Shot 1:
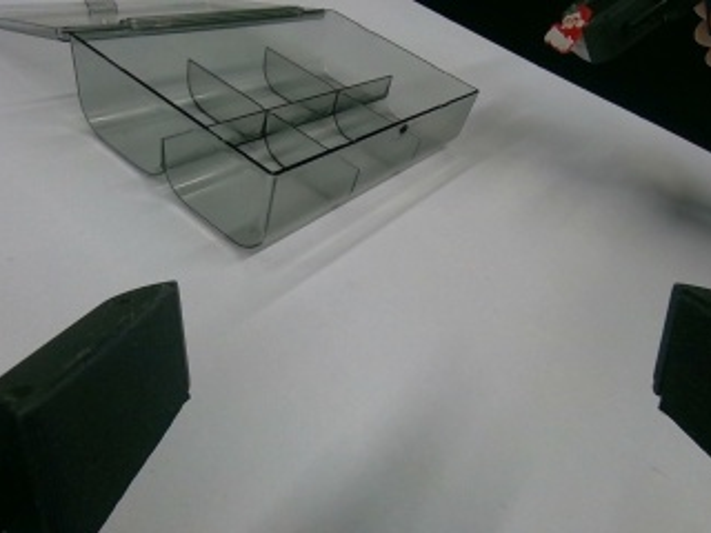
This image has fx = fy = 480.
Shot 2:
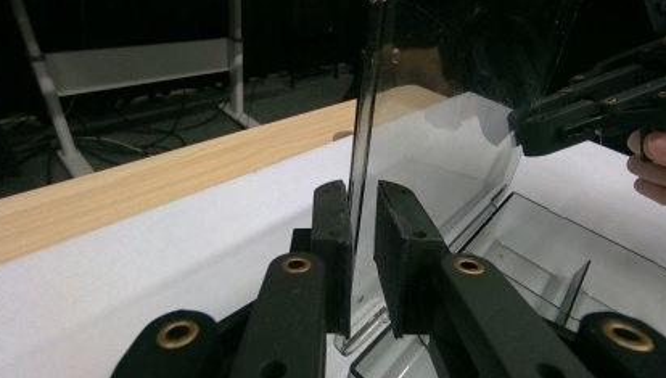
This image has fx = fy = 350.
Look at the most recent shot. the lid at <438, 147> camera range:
5.4 inches
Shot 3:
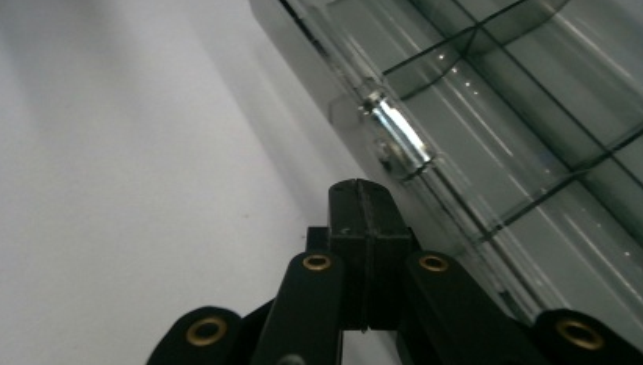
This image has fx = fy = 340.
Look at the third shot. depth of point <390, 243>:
2.7 inches
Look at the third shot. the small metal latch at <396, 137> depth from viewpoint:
3.2 inches
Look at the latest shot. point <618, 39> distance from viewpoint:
5.7 inches
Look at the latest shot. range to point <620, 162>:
4.9 inches
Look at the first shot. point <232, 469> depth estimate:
5.7 inches
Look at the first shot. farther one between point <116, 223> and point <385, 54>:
point <385, 54>
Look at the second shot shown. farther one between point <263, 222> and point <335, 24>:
point <335, 24>
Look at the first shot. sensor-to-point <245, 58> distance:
11.6 inches
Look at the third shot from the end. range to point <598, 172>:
14.6 inches
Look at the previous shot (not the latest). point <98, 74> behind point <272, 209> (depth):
41.0 inches
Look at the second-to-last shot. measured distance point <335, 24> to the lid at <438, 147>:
100.9 inches
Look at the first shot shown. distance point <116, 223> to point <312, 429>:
4.6 inches
